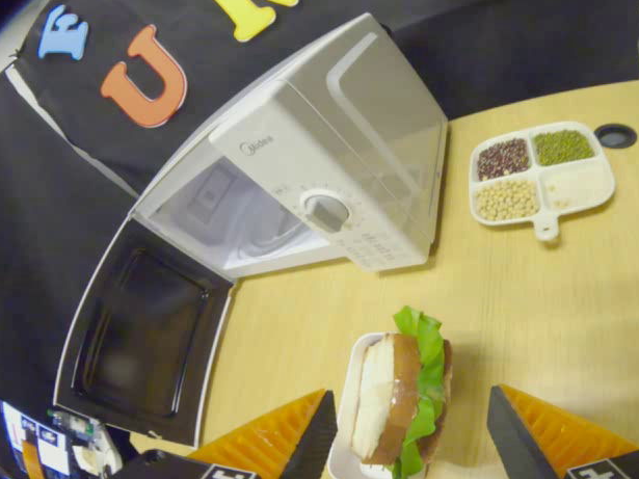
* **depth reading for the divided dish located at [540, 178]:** 27.9 cm
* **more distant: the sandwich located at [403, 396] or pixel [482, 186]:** pixel [482, 186]
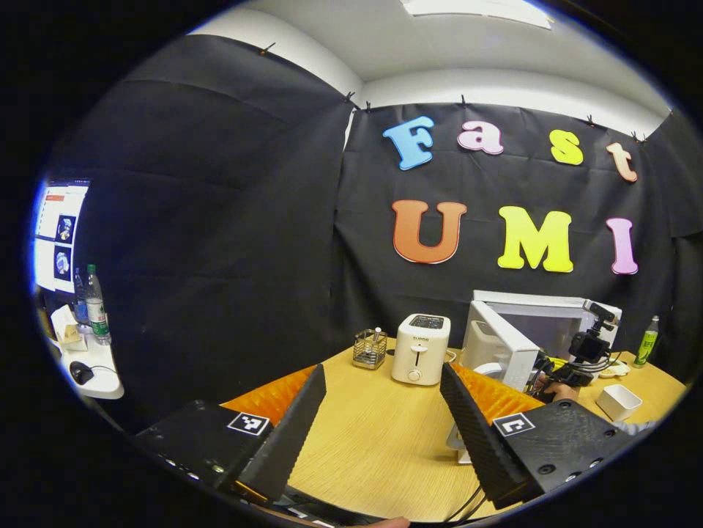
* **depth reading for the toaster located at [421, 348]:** 44.1 cm
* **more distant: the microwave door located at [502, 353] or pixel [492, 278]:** pixel [492, 278]
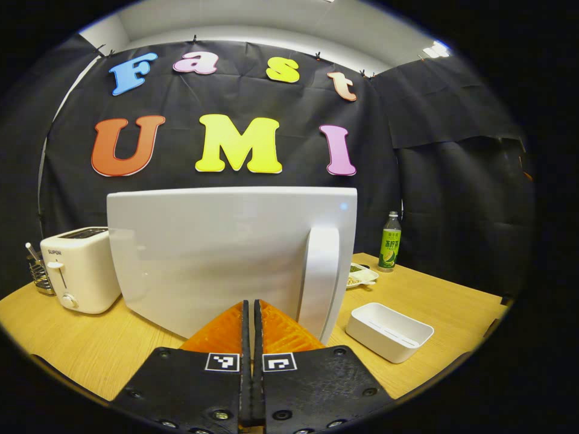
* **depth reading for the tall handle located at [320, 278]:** 12.2 cm
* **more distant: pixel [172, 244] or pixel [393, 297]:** pixel [393, 297]
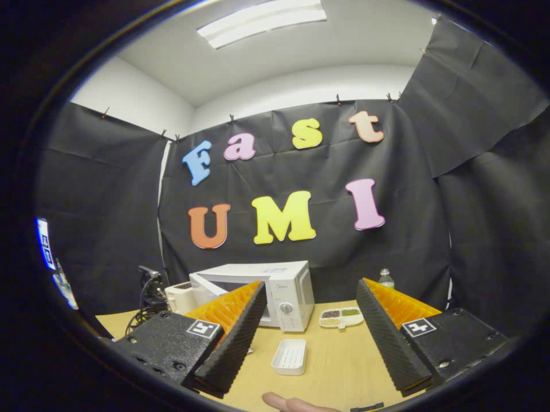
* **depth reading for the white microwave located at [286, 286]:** 49.6 cm
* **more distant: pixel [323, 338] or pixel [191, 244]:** pixel [191, 244]
